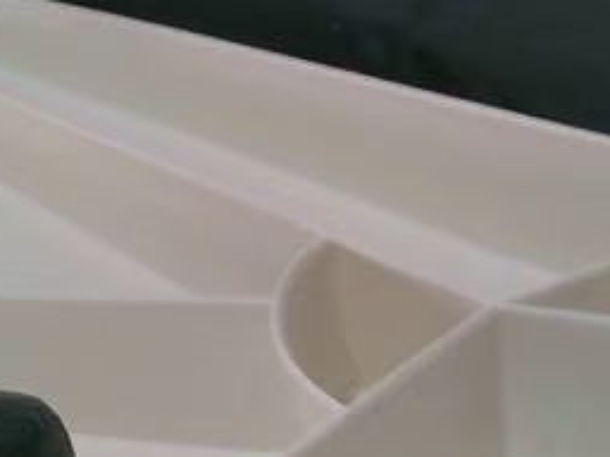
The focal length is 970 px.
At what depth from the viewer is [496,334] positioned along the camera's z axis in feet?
0.456

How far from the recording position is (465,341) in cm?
13.8

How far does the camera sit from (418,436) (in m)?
0.136

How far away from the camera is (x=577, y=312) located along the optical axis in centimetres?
13.5

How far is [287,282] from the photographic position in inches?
6.21

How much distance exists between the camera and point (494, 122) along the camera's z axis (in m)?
0.183

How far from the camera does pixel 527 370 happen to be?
5.45 inches

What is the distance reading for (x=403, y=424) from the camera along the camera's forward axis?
0.135 meters

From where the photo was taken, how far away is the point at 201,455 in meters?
0.159
